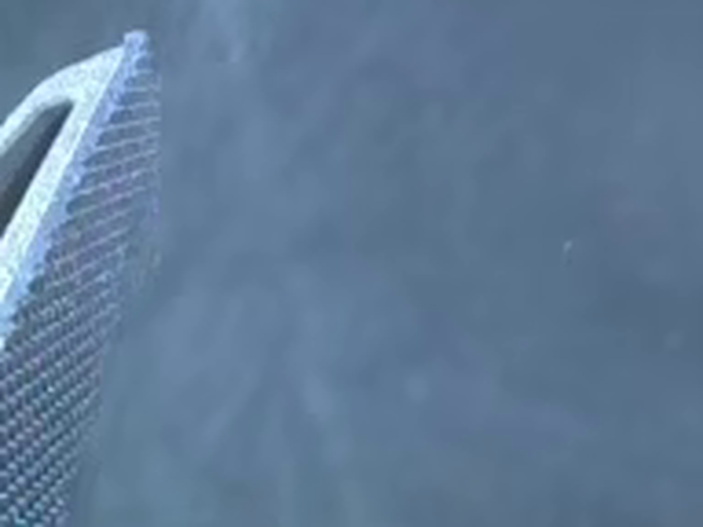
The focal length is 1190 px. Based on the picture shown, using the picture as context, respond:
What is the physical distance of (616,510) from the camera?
0.964ft

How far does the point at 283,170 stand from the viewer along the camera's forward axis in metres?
0.302

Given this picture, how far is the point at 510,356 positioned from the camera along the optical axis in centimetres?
29.6

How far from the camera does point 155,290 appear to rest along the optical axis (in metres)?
0.306

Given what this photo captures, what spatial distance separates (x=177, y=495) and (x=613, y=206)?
12.9cm

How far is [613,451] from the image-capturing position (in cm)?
29.3

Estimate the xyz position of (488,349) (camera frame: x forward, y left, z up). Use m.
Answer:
(0.296, -0.035, -0.021)

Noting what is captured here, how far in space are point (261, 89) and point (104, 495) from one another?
0.108m

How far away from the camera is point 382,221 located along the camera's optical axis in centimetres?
29.9

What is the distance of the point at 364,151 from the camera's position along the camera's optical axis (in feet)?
0.981

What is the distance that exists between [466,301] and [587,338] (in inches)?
1.23

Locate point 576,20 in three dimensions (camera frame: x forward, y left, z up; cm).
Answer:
(29.2, -5.7, 6.1)

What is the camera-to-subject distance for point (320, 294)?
0.301 meters

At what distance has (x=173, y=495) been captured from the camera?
12.11 inches

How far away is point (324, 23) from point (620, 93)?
77mm

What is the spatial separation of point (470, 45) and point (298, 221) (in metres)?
0.061

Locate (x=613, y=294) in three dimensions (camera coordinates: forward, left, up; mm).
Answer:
(292, -65, -8)

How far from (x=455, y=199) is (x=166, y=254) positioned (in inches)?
2.89
